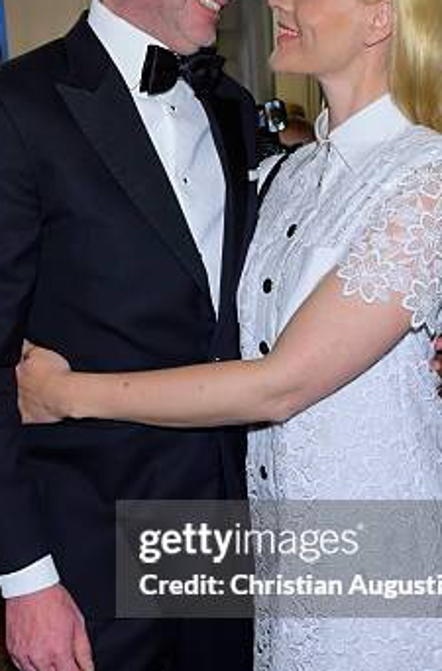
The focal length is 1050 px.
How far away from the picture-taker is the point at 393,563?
1498 millimetres

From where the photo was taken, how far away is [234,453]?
5.29ft

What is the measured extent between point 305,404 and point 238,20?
12.5 feet

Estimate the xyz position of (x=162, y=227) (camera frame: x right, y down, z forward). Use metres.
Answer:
(-0.08, -0.15, 1.43)

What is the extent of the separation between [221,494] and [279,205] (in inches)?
17.7

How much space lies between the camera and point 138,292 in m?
1.43

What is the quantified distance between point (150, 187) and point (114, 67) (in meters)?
0.19

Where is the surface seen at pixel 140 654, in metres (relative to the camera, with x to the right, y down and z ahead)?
(-0.12, 0.46, 1.51)

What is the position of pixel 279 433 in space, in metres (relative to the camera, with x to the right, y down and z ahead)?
(0.08, 0.14, 1.50)

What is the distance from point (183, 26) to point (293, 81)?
9.39ft

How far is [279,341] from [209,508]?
1.06ft

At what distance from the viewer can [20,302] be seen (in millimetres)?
1346

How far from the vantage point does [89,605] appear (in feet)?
4.85

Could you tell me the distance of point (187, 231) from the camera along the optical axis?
1466mm

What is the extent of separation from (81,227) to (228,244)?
0.27m

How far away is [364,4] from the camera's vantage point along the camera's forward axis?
1437 mm

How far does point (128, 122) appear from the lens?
1.45m

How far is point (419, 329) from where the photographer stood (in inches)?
57.4
